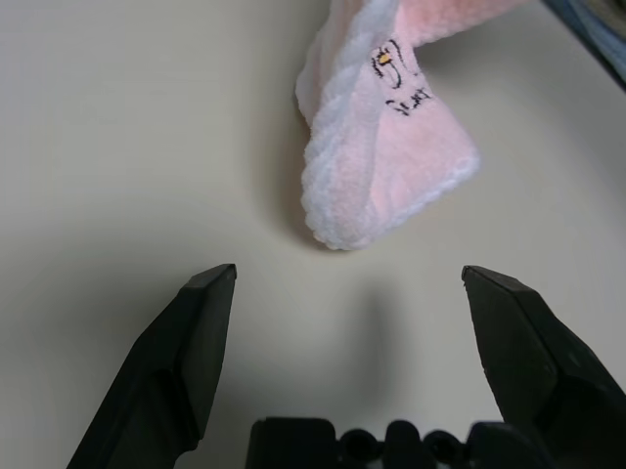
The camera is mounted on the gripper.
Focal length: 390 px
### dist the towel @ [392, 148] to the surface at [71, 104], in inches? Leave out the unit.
5.6

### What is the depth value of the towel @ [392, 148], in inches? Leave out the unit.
7.0

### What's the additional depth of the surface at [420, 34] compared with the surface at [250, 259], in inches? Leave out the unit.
1.3

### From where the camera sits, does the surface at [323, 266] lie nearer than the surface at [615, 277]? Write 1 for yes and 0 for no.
1

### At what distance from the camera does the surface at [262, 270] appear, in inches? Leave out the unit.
6.4

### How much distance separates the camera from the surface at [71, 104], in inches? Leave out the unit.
6.5

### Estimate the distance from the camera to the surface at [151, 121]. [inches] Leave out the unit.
6.9

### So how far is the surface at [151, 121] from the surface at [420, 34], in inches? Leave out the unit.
5.5

